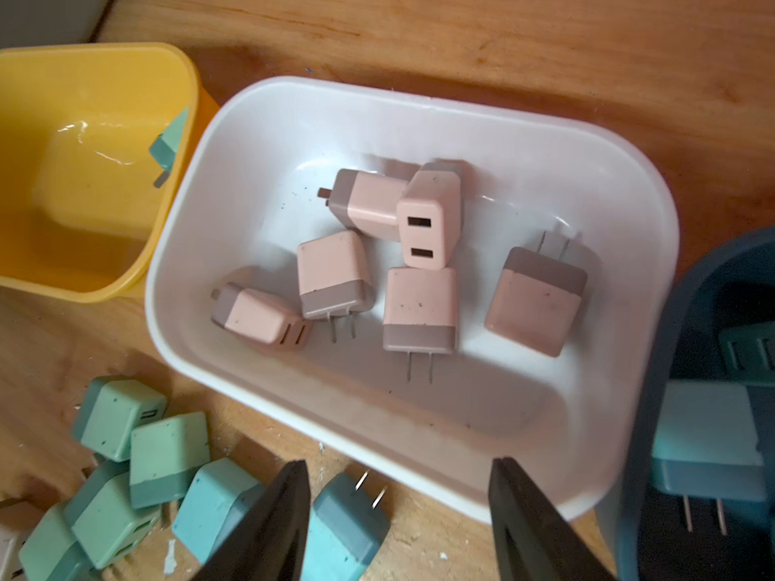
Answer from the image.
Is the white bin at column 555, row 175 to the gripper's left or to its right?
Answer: Right
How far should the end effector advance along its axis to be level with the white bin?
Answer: 118 mm
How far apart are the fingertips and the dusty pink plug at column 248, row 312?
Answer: 135 mm
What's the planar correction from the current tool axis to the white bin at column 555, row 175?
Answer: 81 mm to the right, then 59 mm up
